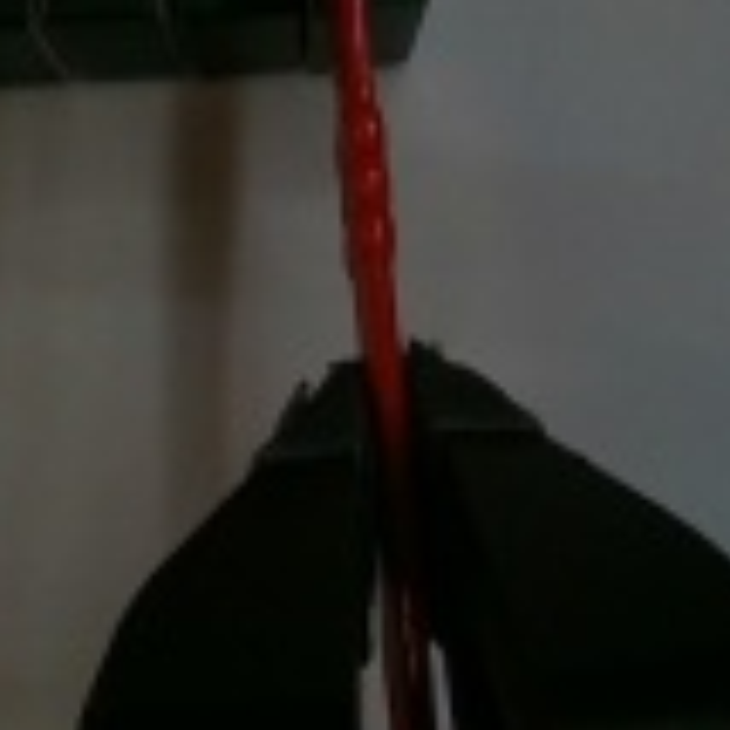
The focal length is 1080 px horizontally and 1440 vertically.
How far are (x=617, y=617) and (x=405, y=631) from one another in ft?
0.120

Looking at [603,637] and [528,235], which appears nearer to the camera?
[603,637]

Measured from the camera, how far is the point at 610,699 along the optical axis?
0.245 feet

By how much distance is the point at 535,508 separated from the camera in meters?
0.098

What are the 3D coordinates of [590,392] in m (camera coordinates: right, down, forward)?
(0.045, 0.004, 0.214)

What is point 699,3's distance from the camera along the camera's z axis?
0.711 feet

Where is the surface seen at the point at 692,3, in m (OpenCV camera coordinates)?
(0.067, -0.055, 0.217)

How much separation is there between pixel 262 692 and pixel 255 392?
135 millimetres

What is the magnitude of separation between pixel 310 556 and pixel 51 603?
0.129 m

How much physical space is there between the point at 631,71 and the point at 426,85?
0.137 ft

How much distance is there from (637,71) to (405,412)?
0.116m

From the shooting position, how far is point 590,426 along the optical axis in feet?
0.703

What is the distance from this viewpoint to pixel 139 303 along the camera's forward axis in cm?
20.9

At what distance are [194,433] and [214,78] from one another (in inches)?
2.07

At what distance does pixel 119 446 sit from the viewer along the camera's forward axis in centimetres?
20.8

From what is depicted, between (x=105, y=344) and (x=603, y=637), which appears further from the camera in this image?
(x=105, y=344)

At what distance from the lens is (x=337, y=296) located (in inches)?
8.33

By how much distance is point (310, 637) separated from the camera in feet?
0.268

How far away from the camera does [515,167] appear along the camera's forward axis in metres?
0.214

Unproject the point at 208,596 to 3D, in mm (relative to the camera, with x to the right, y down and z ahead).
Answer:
(-13, 14, 86)
